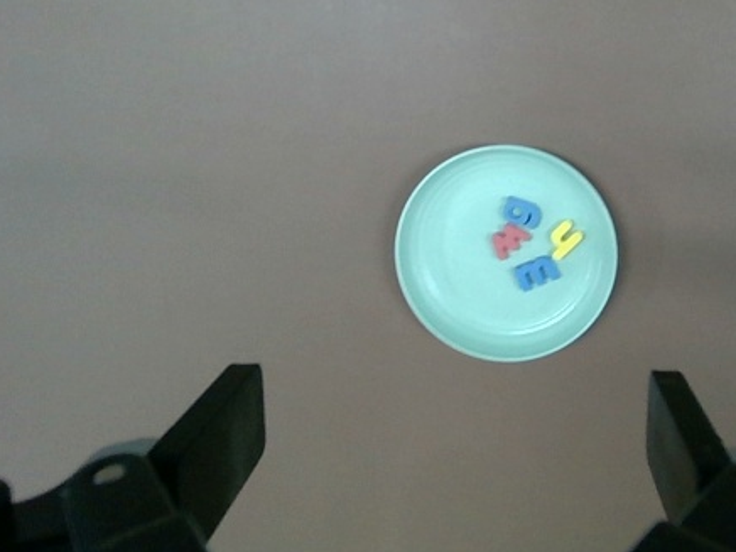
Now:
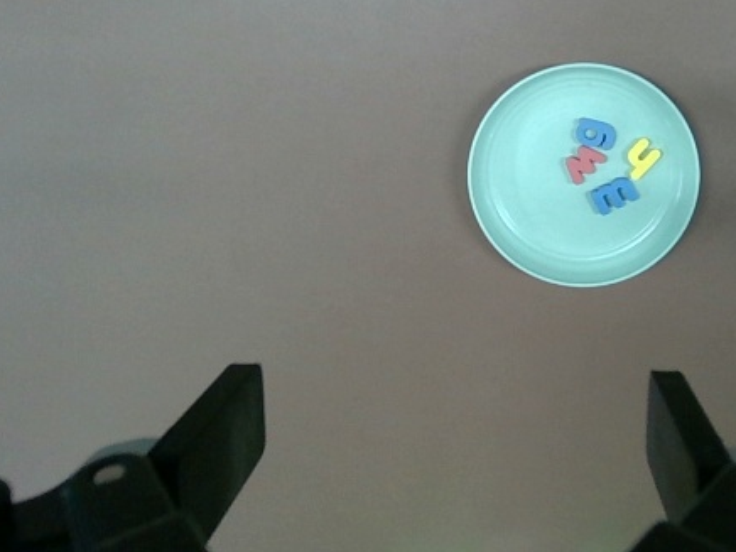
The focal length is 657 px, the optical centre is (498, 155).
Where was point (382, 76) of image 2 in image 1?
[322, 143]
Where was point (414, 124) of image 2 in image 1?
[349, 190]
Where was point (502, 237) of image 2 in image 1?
[426, 306]
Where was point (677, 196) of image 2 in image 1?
[596, 278]
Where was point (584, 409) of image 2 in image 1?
[499, 482]
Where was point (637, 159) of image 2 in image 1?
[560, 240]
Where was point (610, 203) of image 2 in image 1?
[532, 280]
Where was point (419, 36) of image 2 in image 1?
[360, 107]
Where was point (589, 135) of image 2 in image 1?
[516, 214]
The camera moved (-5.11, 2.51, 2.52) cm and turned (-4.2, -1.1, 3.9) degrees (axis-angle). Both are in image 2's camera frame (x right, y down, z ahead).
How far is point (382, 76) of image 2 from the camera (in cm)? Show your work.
In image 1: (322, 143)
Lens distortion: small
With the camera's turn undone = (322, 143) rotated by (4.2, 1.1, -3.9) degrees = (333, 106)
Parallax in x = 333 - 382 = -49 px
Pixels from centre = 333 - 498 = -165 px
Depth = (focal length · move right - pixels from centre · move ahead) / parallax = (657 · (-5.11) - (-165) · 2.52) / (-49) = (-3357.27 - (-415.8)) / (-49) = -2941.47 / (-49) = 60.0 cm
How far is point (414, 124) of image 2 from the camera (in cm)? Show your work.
In image 1: (349, 190)
Lens distortion: small
With the camera's turn undone = (349, 190) rotated by (4.2, 1.1, -3.9) degrees = (364, 151)
Parallax in x = 364 - 414 = -50 px
Pixels from centre = 364 - 498 = -134 px
Depth = (focal length · move right - pixels from centre · move ahead) / parallax = (657 · (-5.11) - (-134) · 2.52) / (-50) = (-3357.27 - (-337.68)) / (-50) = -3019.59 / (-50) = 60.4 cm
